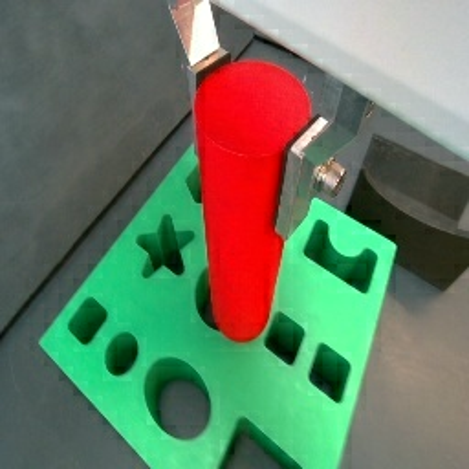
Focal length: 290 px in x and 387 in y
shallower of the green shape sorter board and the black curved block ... green shape sorter board
